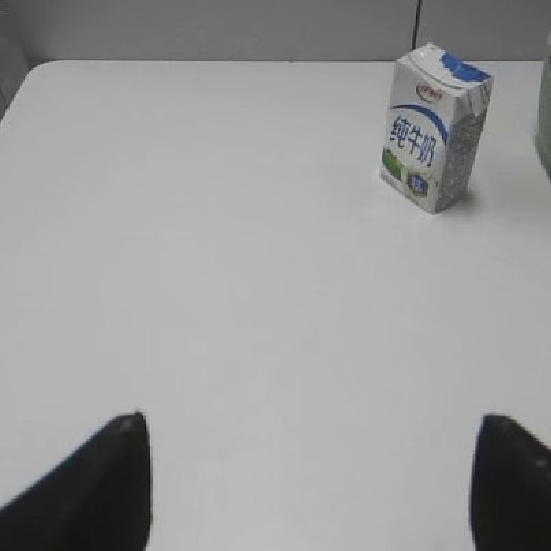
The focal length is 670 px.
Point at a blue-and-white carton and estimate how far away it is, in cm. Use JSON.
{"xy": [438, 102], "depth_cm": 46.5}
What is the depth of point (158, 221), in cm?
52.0
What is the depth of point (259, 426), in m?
0.40
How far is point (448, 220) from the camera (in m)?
0.52
